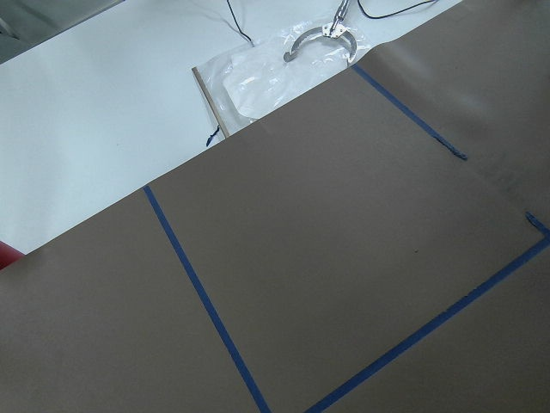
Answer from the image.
| depth order the point at (153,388) vs the point at (473,142) - farther | the point at (473,142) |
| distance camera to the point at (457,368) | 437 mm |
| the point at (444,186) depth estimate | 546 mm |
| measured depth of the point at (286,26) | 924 mm |
